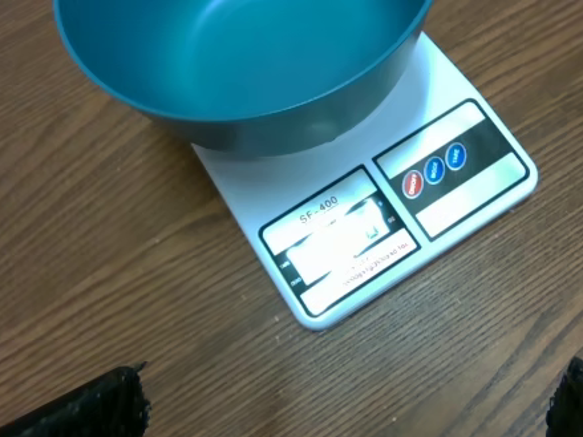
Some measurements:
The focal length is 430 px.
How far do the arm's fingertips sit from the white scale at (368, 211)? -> ~14.3 centimeters
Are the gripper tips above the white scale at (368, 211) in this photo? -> no
